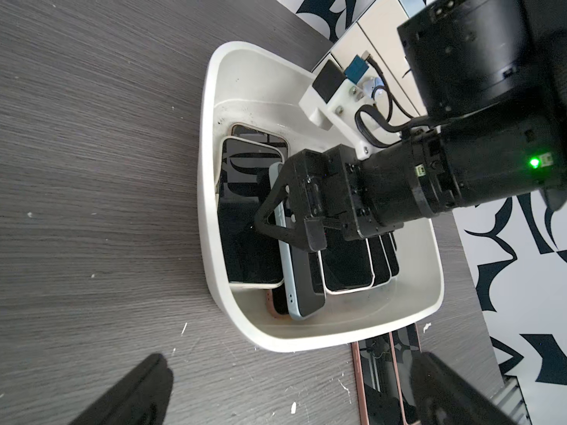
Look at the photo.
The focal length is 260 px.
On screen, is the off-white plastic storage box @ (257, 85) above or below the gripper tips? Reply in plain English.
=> The off-white plastic storage box @ (257, 85) appears above the gripper tips in the image.
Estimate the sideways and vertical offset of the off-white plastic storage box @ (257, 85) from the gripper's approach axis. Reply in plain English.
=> The alignment correction needed for the off-white plastic storage box @ (257, 85) in the gripper's frame is 3.3 centimeters to the left and 8.6 centimeters up.
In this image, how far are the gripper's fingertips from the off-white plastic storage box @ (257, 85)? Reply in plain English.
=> The distance from the fingertips to the off-white plastic storage box is 29.1 centimeters.
